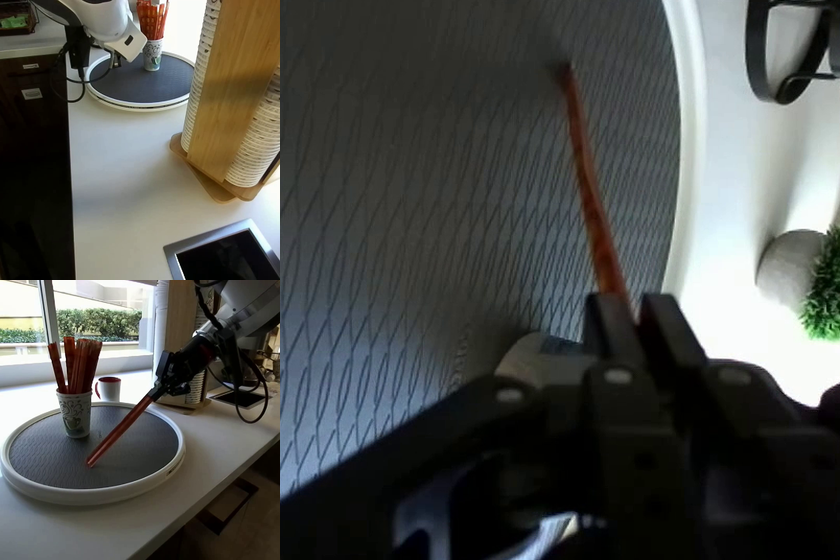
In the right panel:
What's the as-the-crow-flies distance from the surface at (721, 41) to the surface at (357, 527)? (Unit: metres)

0.482 metres

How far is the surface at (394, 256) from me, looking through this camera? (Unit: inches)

11.1 inches

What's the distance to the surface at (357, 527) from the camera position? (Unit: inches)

3.5 inches

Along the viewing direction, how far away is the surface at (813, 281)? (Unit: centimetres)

74.5 centimetres

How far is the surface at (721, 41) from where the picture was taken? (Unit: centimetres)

51.4 centimetres

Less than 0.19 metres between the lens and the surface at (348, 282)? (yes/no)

No

